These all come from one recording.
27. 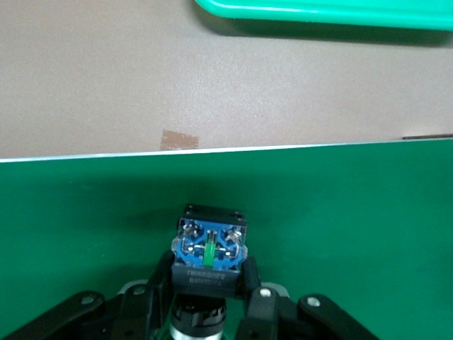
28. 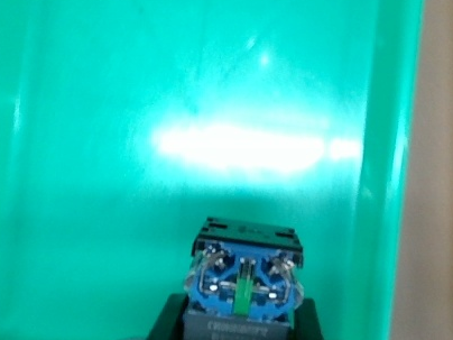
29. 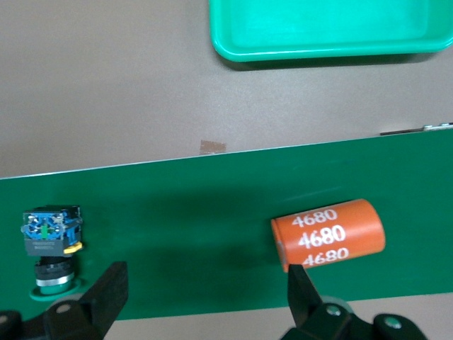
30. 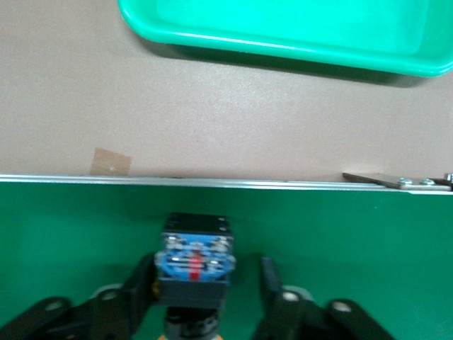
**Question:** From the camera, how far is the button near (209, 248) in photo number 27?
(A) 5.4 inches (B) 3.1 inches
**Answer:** A

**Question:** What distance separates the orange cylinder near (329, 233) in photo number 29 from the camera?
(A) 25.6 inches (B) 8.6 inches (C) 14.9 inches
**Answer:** B

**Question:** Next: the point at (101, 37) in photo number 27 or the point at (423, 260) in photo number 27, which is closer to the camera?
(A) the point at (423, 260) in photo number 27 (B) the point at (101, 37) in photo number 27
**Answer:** A

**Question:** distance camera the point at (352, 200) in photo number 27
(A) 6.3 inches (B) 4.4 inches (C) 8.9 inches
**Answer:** A

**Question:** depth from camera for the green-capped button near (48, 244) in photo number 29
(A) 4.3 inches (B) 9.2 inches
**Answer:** B

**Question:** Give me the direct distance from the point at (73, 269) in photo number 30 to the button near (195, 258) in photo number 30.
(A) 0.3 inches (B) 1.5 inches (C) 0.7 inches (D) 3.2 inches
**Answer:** D

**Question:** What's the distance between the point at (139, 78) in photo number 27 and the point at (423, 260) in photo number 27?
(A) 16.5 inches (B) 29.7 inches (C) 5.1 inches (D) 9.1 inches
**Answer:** D

